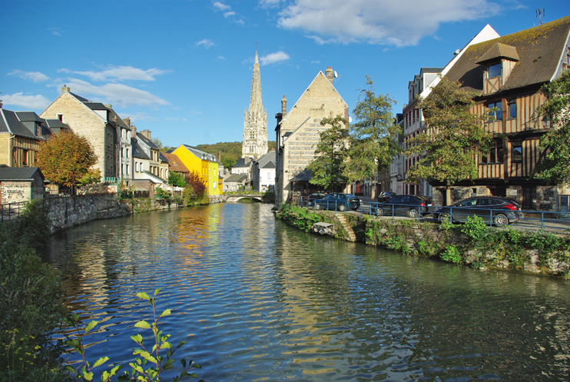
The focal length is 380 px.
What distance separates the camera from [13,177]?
22453mm

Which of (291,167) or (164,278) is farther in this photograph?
(291,167)

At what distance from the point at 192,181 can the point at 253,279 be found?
57.5m

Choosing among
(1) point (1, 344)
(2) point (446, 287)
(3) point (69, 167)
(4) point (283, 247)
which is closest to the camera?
(1) point (1, 344)

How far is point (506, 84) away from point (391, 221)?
41.2 feet

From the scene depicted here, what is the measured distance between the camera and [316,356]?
24.7 ft

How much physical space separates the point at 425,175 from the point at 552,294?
11968 millimetres

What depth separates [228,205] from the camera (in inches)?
2773

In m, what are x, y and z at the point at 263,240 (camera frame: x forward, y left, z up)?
(23.88, 1.38, -3.11)

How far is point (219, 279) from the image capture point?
1336cm

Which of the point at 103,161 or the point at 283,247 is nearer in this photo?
the point at 283,247

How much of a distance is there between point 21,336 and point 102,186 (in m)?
39.4

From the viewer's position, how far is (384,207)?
2336cm

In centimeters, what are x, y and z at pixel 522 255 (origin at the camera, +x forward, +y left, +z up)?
(1422, -895, -243)

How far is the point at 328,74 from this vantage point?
46.1 meters

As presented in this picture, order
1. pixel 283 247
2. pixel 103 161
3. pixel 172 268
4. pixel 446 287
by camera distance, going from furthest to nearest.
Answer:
pixel 103 161
pixel 283 247
pixel 172 268
pixel 446 287

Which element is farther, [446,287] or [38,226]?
[38,226]

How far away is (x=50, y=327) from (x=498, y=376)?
26.2ft

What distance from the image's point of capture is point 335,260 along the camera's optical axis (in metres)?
17.2

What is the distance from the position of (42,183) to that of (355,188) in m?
57.4

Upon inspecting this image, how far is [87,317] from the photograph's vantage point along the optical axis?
930 centimetres

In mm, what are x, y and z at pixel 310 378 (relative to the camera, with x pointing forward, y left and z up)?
(6691, -456, -3320)

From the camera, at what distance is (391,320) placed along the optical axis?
9.41 meters
